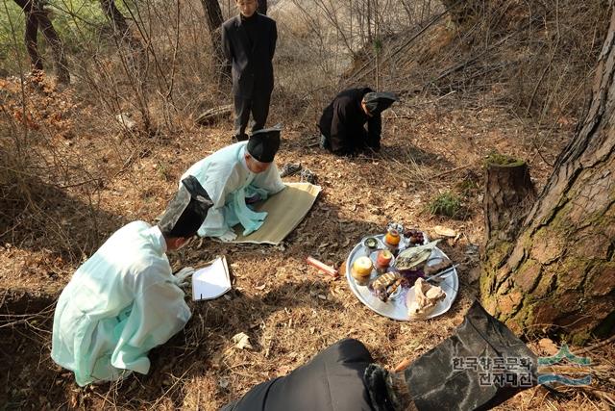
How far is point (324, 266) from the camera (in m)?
3.587
